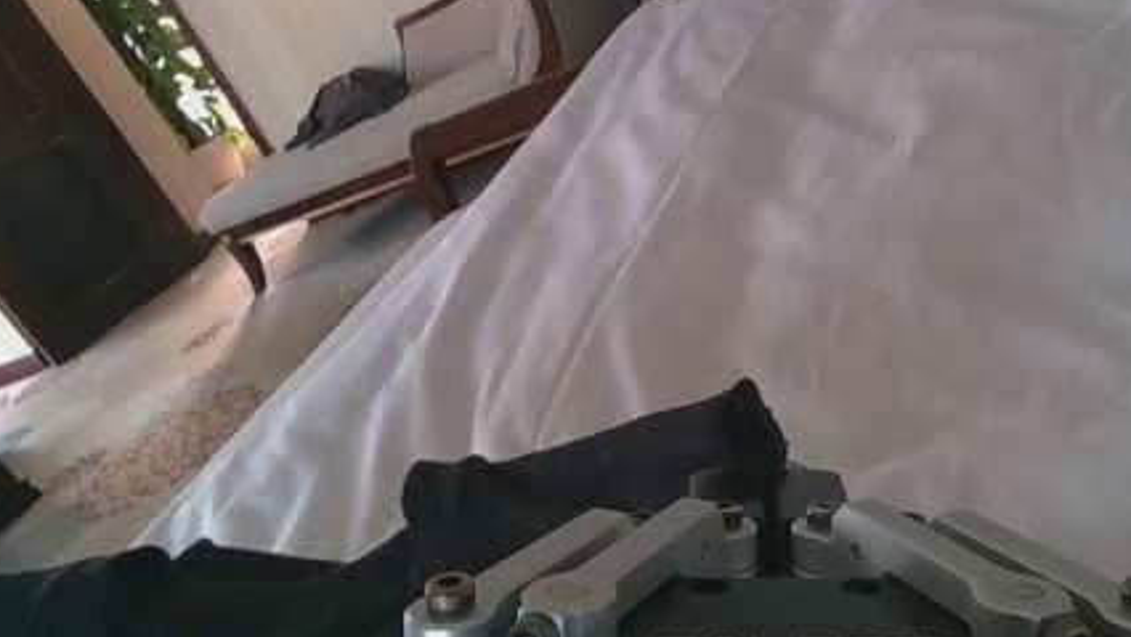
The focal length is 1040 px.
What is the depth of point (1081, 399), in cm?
45.5
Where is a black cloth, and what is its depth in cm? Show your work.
Position in the image: (354, 96)
Endpoints: (298, 125), (397, 75)
Size in pixels = √((397 − 298)² + (125 − 75)²) = 111 px
True size ≈ 44.3 cm
Depth = focal length × true size / size in pixels = 1040 × 44.3 / 111 = 415.1 cm
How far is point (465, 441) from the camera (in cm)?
65.9
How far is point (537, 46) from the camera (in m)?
3.152
